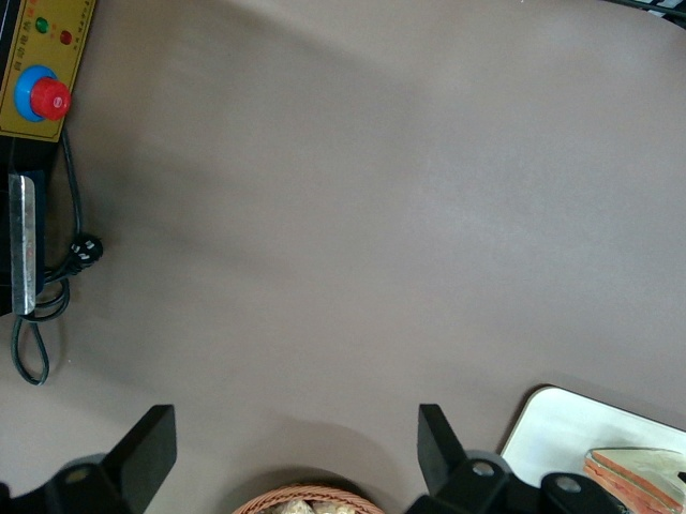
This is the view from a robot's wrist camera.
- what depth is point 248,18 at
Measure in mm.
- Approx. 477 mm.
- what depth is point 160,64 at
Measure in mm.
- Approx. 484 mm.
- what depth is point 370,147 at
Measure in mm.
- Approx. 497 mm.
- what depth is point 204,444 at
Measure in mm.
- Approx. 571 mm.
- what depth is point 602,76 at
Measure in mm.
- Approx. 477 mm.
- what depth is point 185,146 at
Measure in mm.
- Approx. 499 mm.
